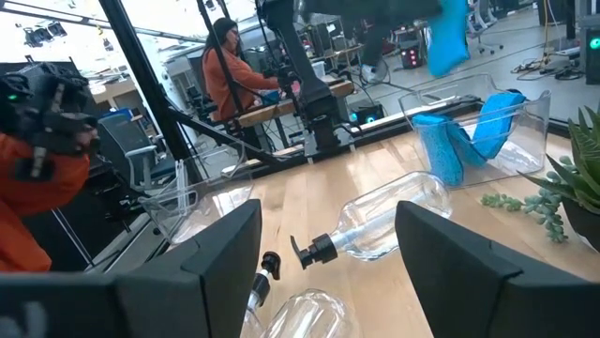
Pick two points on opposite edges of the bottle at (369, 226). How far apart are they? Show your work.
True size ≈ 20.0 cm
Opposite edges: (301, 261), (445, 189)
Apparent size = sqrt((445 - 301)^2 + (261 - 189)^2) = 161 px
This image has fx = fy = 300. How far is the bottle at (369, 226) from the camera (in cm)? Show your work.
Distance from the camera = focal length * true size / apparent size = 300 * 20.0 / 161 = 37.3 cm
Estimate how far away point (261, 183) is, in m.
0.770
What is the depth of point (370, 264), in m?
0.363
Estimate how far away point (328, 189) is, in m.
0.607
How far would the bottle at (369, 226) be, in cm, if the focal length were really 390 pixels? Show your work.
Distance from the camera = focal length * true size / apparent size = 390 * 20.0 / 161 = 48.4 cm
